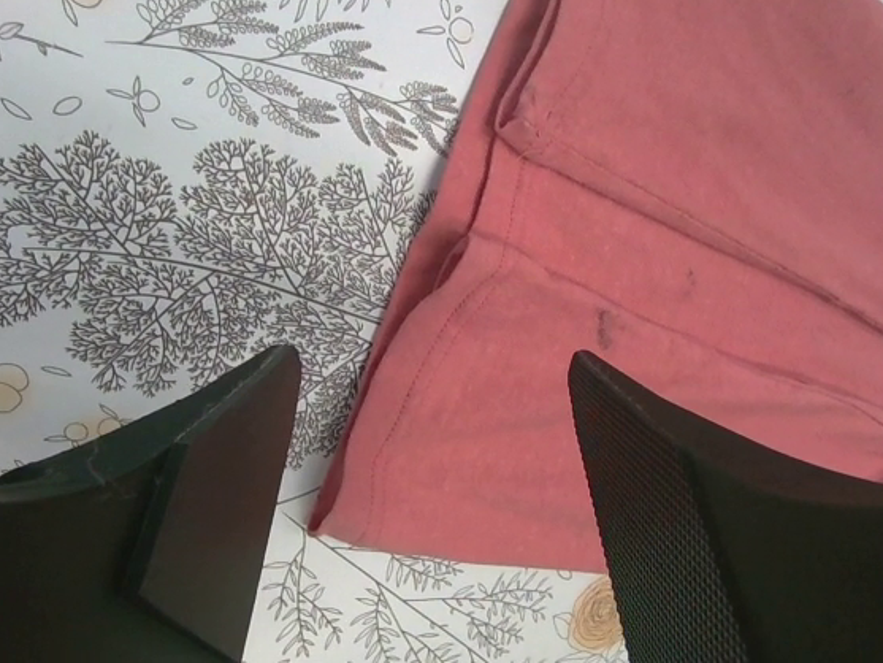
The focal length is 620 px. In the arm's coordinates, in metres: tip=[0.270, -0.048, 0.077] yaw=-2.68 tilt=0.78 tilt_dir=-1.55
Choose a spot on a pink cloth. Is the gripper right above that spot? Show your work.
Pink cloth: at (698, 191)
Going straight down, the gripper lands at: (358, 309)
Offset right in the image ≈ 0.136 m
Offset up in the image ≈ 0.038 m
Image right, in the arm's axes = (cos(yaw), sin(yaw)) = (cos(-2.68), sin(-2.68)) = (-0.895, -0.445)
Image up, in the arm's axes = (-sin(yaw), cos(yaw)) = (0.445, -0.895)
Move = offset right × image right + offset up × image up = 0.136 × (-0.895, -0.445) + 0.038 × (0.445, -0.895) = (-0.105, -0.095) m
Target = tip + move = (0.270, -0.048) + (-0.105, -0.095) = (0.165, -0.143) m
Distance to move = √((-0.105)² + (-0.095)²) = 0.142 m
Lined up (within 0.02 m)? 0.142 ≥ 0.02, so no
